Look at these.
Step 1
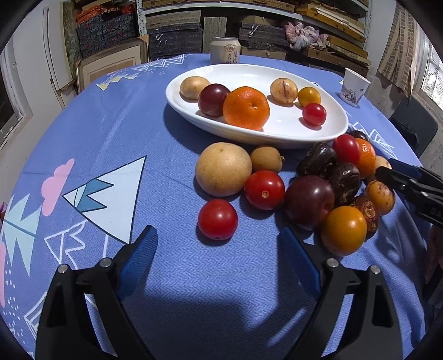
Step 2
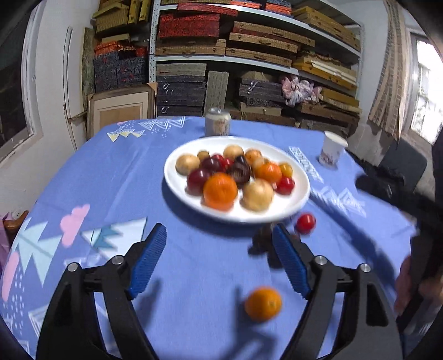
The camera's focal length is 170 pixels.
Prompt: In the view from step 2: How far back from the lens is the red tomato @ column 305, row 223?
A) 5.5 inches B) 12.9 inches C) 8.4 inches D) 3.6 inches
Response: C) 8.4 inches

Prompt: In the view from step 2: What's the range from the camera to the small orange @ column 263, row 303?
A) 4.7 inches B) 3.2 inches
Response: A) 4.7 inches

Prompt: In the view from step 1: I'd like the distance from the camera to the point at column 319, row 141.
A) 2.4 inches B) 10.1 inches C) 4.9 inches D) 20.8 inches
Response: C) 4.9 inches

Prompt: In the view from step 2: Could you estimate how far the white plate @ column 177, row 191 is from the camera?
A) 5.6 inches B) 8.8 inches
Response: B) 8.8 inches

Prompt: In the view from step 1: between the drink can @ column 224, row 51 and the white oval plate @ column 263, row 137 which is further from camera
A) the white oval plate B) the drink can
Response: B) the drink can

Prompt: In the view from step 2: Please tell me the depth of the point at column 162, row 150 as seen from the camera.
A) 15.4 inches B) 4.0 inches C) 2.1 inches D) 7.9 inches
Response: A) 15.4 inches

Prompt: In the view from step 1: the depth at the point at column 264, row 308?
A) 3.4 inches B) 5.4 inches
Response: A) 3.4 inches

